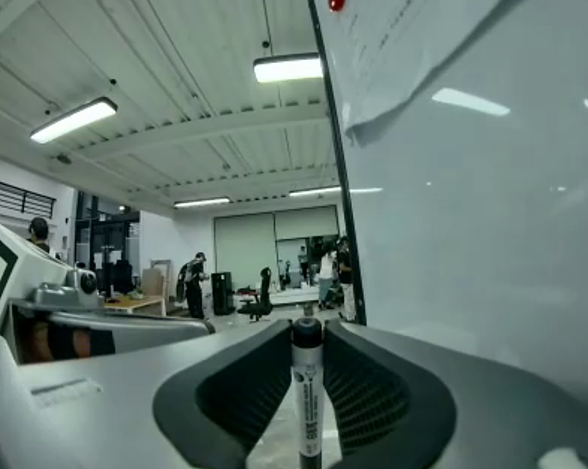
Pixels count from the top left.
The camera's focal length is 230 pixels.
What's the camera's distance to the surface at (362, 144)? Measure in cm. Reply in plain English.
The range from the camera to the surface at (362, 144) is 15.9 cm.
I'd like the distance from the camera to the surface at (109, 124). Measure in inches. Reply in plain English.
Relative to the camera, the surface at (109, 124) sits at a depth of 84.2 in.
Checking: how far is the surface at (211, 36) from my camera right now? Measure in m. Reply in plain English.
The distance from the camera to the surface at (211, 36) is 1.313 m.
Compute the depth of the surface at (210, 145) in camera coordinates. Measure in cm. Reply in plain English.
The estimated depth of the surface at (210, 145) from the camera is 298.9 cm.
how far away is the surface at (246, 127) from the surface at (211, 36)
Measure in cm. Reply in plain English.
Taking depth into account, the surface at (211, 36) and the surface at (246, 127) are 107.8 cm apart.
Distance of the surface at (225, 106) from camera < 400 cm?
yes
